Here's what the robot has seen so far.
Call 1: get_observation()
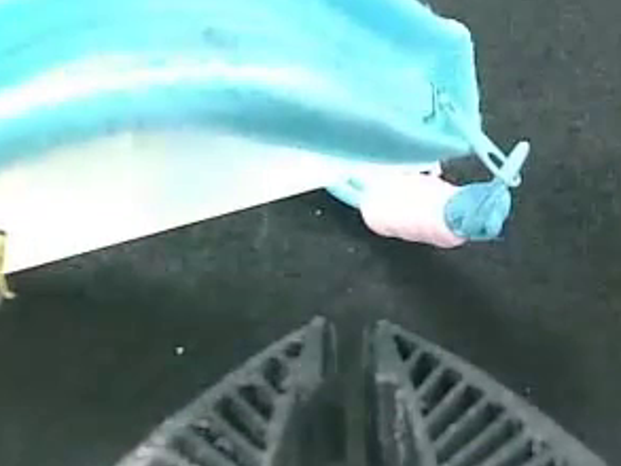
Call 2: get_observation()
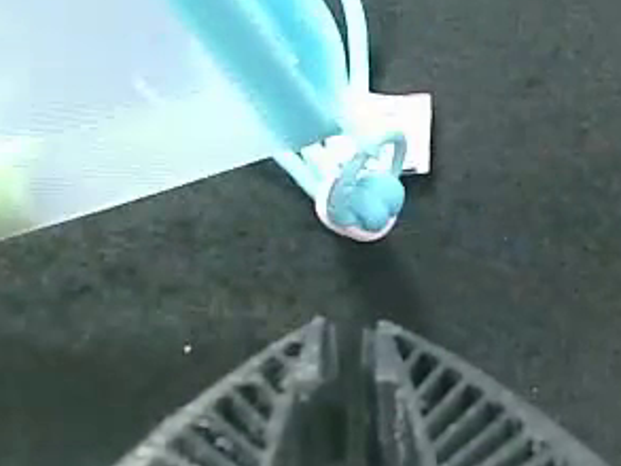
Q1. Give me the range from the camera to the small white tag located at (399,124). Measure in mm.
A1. 267

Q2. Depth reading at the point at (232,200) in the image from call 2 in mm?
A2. 260

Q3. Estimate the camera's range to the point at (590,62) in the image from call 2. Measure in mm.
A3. 278

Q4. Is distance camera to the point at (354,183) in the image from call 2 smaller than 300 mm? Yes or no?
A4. Yes

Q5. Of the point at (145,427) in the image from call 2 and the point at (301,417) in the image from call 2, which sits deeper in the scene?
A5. point at (145,427) in the image from call 2

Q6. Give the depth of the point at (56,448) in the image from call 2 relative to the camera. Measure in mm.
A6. 222

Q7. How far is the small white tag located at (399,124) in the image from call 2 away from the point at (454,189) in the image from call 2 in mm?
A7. 26

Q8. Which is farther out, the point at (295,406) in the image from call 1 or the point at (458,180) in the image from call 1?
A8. point at (458,180) in the image from call 1

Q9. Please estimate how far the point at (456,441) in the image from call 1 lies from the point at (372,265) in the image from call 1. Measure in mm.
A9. 131

